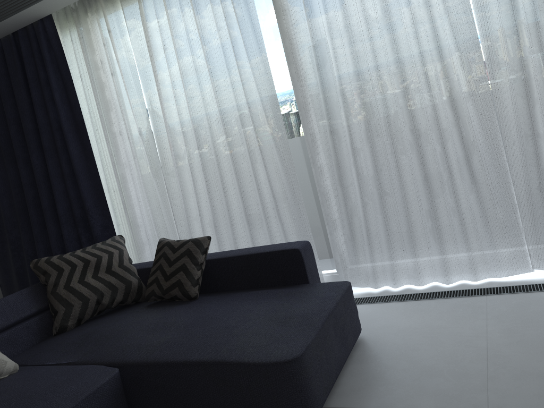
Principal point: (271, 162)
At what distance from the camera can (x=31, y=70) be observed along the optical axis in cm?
403

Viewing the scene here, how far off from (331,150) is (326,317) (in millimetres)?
1293

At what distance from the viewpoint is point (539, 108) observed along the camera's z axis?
2582mm

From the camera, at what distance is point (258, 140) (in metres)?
3.28

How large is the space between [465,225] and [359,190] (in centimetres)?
66

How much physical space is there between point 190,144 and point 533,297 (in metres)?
2.44

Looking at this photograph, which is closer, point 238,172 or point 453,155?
point 453,155

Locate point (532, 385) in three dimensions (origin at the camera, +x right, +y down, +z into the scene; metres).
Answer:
(0.96, 0.82, 1.73)

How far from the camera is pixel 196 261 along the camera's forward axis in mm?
2767

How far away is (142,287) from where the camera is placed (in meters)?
2.99

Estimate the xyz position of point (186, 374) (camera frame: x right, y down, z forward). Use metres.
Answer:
(-0.36, 0.88, 1.95)

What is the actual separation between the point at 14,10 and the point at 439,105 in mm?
3172

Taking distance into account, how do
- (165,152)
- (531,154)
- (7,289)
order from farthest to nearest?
(7,289)
(165,152)
(531,154)

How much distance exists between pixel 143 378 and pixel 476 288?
1.89 meters

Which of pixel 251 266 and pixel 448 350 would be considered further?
pixel 251 266

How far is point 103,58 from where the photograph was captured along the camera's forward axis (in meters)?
3.80

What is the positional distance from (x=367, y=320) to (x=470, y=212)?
0.89 metres

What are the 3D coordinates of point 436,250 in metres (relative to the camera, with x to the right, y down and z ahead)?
(1.01, 0.54, 2.87)

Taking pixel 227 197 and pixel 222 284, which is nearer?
pixel 222 284

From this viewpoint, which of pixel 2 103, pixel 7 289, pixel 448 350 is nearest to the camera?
pixel 448 350

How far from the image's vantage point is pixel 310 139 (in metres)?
3.25

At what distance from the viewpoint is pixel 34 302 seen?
9.06 ft

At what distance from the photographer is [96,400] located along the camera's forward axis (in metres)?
1.90
